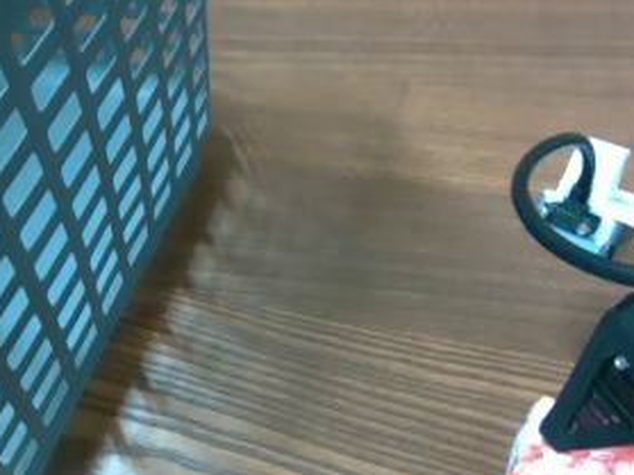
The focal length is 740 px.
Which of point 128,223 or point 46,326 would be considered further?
point 128,223

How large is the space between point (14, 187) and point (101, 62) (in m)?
0.107

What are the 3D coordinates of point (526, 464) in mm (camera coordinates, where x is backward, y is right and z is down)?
(-382, 103, 114)

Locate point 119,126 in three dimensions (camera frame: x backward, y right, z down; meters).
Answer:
(-0.356, -0.097, -0.055)

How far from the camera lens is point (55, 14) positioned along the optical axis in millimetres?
272

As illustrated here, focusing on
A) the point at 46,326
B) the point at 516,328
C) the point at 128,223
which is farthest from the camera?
the point at 516,328

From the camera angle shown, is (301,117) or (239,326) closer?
(239,326)

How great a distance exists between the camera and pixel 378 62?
2.009 ft

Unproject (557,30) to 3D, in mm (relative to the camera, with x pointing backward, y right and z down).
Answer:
(-624, 183, -159)

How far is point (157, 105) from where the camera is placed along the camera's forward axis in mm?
406

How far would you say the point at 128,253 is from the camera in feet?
1.391

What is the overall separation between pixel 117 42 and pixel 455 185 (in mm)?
274

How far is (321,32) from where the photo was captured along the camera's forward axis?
640 mm

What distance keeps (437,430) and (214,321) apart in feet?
0.492

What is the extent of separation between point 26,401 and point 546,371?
28.7 cm

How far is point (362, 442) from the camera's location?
41.3cm

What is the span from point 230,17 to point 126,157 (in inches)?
12.68

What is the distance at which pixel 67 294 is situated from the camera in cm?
34.8

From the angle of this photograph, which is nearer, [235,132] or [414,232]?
[414,232]

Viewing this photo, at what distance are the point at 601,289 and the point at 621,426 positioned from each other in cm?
13.1

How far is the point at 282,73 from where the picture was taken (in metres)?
0.612

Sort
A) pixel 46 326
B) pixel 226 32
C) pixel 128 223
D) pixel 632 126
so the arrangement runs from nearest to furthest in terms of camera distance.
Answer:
pixel 46 326 < pixel 128 223 < pixel 632 126 < pixel 226 32

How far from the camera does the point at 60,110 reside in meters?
0.301
